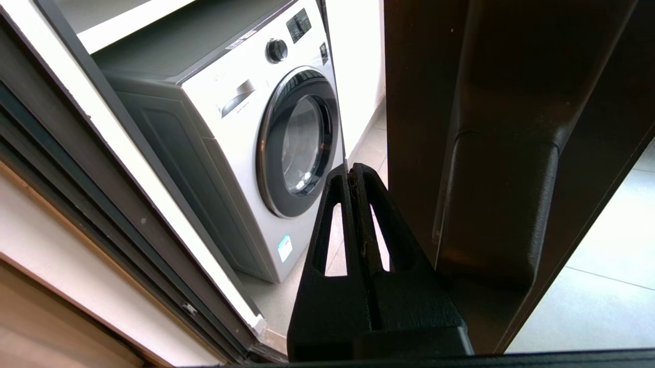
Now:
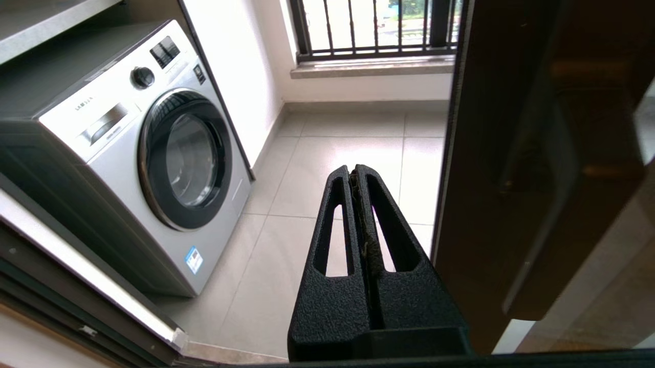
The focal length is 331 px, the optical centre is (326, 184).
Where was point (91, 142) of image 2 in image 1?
[222, 115]
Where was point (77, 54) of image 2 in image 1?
[214, 19]
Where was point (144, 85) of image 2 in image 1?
[277, 59]
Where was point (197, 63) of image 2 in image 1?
[324, 41]
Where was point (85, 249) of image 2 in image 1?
[198, 225]
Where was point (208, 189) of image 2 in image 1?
[308, 176]
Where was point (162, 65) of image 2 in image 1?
[295, 40]
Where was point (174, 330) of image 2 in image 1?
[256, 316]
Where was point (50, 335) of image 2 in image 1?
[157, 305]
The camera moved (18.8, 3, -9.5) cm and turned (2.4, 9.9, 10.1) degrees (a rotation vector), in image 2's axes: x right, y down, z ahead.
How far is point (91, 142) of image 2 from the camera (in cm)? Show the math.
Same point in image 1: (222, 115)
Lens distortion: small
Without the rotation = (222, 115) rotated by (-2.4, -9.9, -10.1) degrees = (146, 150)
Disparity in x = 146 - 91 = 55 px
Pixels from centre = 146 - 326 = -180 px
Depth = (focal length * move right - pixels from centre * move ahead) / disparity = (331 * 18.8 - (-180) * (-9.5)) / 55 = (6222.8 - 1710) / 55 = 4512.8 / 55 = 82.1 cm
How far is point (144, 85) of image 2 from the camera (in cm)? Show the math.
Same point in image 1: (277, 59)
Lens distortion: small
Without the rotation = (277, 59) rotated by (-2.4, -9.9, -10.1) degrees = (197, 85)
Disparity in x = 197 - 144 = 53 px
Pixels from centre = 197 - 326 = -129 px
Depth = (focal length * move right - pixels from centre * move ahead) / disparity = (331 * 18.8 - (-129) * (-9.5)) / 53 = (6222.8 - 1225.5) / 53 = 4997.3 / 53 = 94.3 cm
